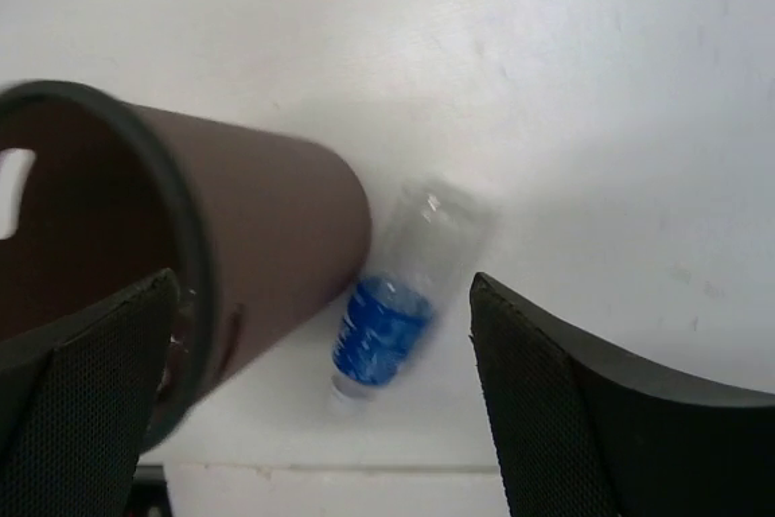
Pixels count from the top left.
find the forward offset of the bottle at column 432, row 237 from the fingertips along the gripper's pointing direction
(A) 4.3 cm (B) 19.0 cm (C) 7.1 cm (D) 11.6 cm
B
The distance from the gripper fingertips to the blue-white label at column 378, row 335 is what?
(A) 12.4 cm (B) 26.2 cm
B
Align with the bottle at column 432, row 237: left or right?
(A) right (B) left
A
